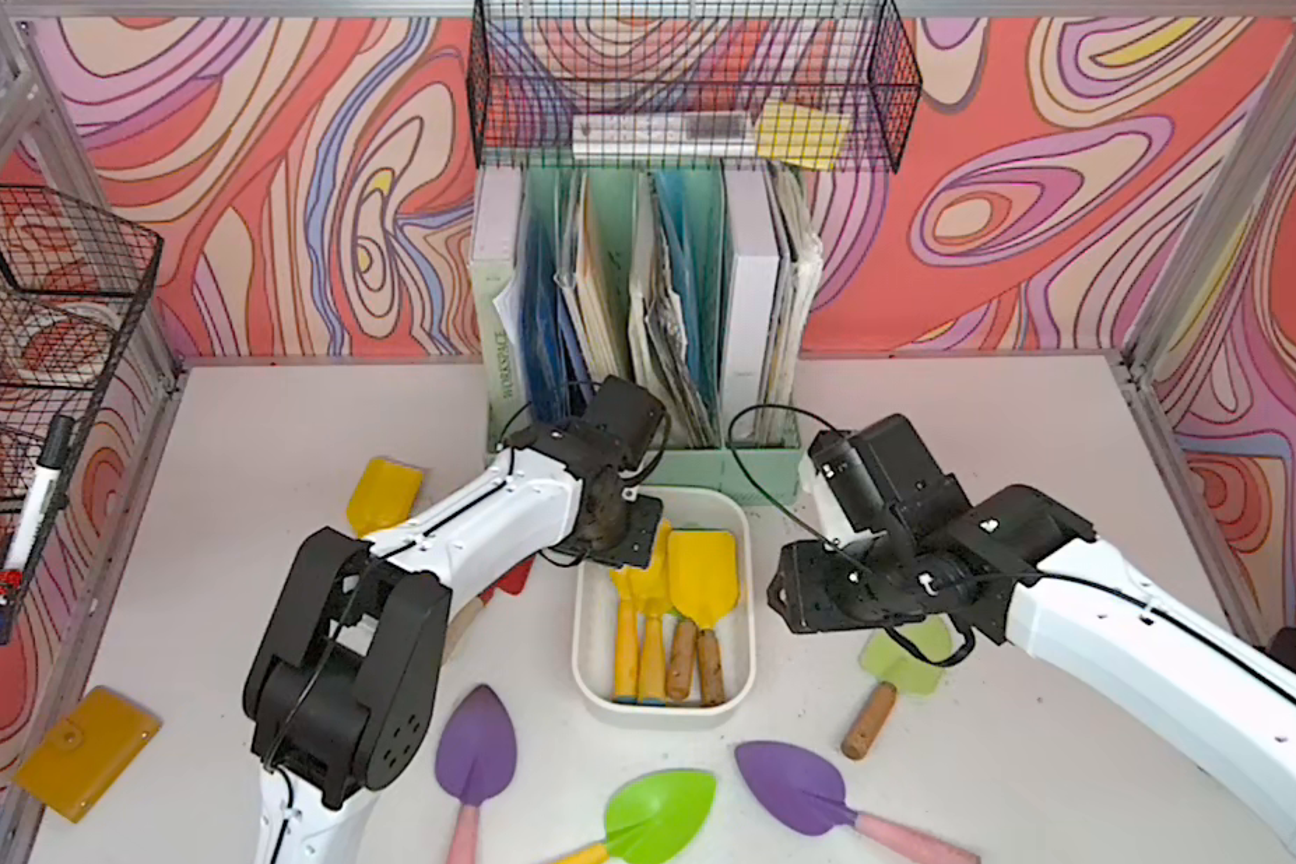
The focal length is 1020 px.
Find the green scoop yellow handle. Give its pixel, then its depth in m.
(650, 821), 0.878 m
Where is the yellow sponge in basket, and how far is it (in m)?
(792, 132), 0.927 m
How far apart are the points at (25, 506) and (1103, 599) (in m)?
0.681
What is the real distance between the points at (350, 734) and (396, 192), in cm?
70.1
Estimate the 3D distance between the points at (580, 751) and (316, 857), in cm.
36.7
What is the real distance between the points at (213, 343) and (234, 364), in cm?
3.5
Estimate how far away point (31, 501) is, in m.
0.705
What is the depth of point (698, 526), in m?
1.057
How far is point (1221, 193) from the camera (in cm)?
108.0
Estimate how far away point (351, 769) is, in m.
0.561
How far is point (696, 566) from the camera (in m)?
1.009
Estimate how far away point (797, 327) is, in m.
1.001
